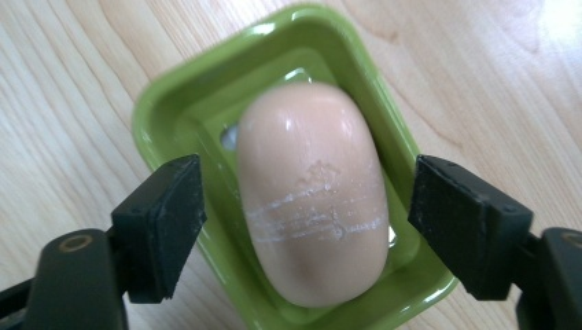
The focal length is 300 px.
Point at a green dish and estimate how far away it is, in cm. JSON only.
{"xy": [302, 46], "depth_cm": 12.8}
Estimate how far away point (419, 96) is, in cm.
15.3
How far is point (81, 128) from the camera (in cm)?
13.9
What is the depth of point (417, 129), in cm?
15.3
